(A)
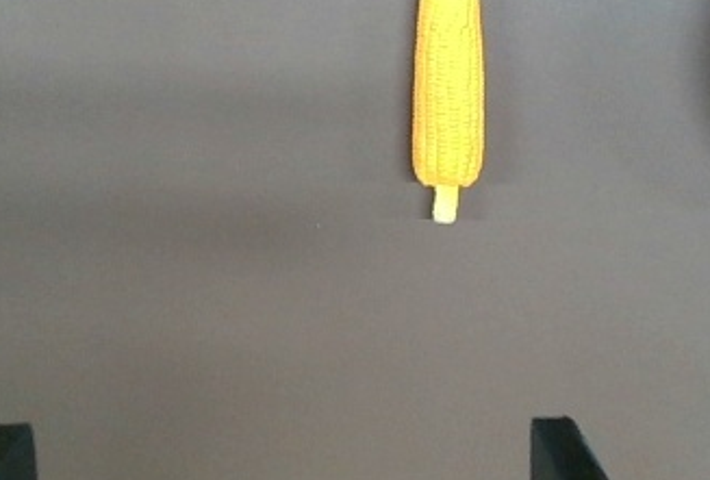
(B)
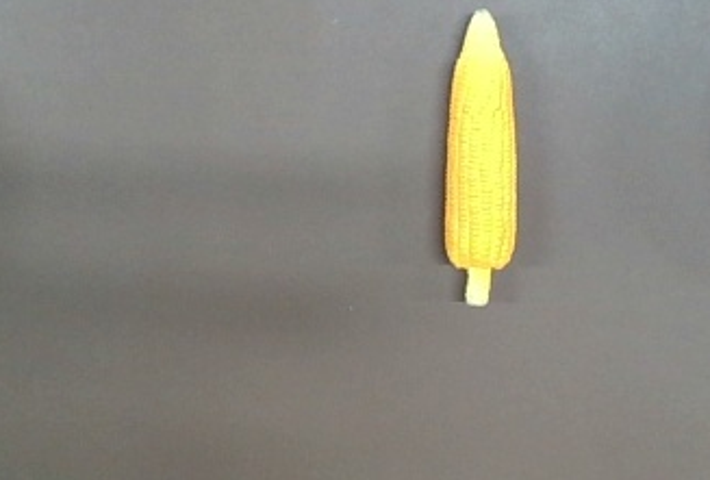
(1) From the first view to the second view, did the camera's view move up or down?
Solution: up
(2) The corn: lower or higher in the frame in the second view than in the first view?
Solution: lower
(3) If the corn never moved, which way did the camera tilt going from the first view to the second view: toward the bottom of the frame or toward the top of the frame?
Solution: toward the top of the frame
